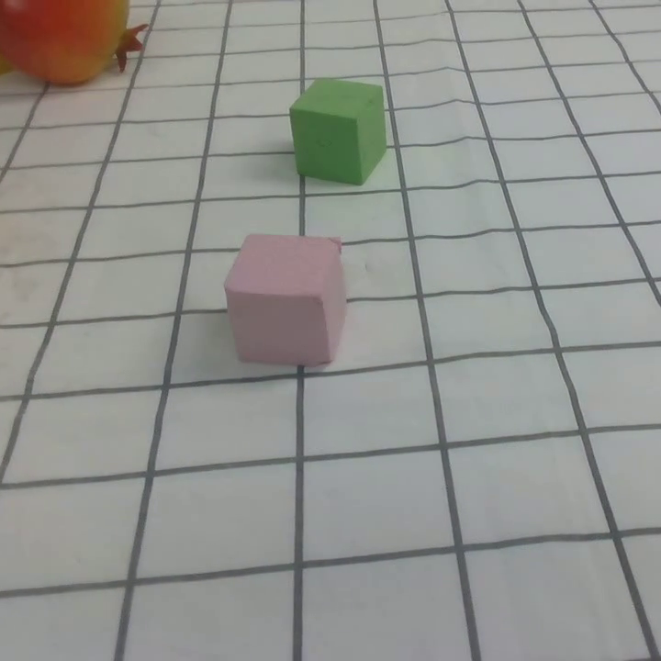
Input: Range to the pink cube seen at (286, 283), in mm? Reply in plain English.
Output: The range from the camera to the pink cube seen at (286, 283) is 286 millimeters.
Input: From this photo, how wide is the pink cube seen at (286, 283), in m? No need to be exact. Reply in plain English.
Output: To fit around the pink cube seen at (286, 283), the fingers should spread 0.04 meters.
